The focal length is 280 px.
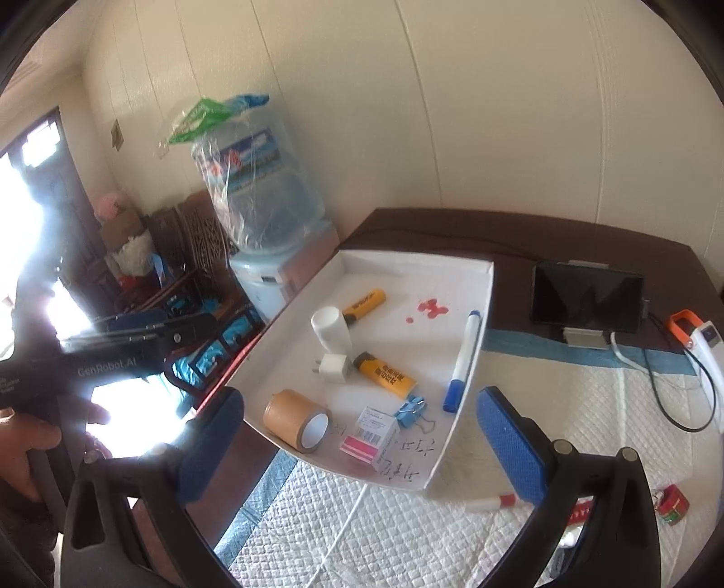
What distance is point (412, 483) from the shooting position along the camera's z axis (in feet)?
0.667

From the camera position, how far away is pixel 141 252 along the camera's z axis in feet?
4.720

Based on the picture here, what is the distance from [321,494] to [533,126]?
0.677 metres

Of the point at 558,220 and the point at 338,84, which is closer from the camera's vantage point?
the point at 558,220

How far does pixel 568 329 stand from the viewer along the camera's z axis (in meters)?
0.258

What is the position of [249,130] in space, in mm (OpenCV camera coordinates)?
(-250, -395, 504)

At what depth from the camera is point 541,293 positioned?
0.268 metres

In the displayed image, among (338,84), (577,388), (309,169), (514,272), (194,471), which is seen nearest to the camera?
(194,471)

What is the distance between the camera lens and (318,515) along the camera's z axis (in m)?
0.197

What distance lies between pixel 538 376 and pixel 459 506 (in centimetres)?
15.5

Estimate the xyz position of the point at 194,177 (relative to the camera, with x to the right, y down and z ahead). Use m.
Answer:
(-0.756, -0.586, 1.014)

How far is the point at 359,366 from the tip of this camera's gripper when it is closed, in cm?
17.9

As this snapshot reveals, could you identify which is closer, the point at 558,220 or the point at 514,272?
the point at 514,272

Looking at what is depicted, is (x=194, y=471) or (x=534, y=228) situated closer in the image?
(x=194, y=471)

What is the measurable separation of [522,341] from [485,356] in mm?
52

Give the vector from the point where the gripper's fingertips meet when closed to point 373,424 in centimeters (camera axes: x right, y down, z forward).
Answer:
(1.1, 6.6, 9.5)

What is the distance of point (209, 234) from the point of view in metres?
1.074

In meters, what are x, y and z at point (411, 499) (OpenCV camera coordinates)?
(0.043, 0.166, 0.194)

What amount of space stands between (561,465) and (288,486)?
0.820 ft

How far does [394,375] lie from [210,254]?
1.152m

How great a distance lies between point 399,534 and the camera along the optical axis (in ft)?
0.561

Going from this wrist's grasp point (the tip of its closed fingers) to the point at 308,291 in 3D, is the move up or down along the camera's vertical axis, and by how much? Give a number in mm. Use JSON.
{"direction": "up", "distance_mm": 57}

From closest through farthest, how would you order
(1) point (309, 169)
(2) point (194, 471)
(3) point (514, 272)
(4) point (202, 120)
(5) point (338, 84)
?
(2) point (194, 471), (3) point (514, 272), (4) point (202, 120), (5) point (338, 84), (1) point (309, 169)

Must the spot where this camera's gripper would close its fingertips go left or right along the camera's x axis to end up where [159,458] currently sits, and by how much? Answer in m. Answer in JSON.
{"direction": "left", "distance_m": 0.058}

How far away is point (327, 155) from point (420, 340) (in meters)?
0.588

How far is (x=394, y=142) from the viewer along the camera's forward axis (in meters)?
0.572

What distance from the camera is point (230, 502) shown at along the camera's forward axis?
8.46 inches
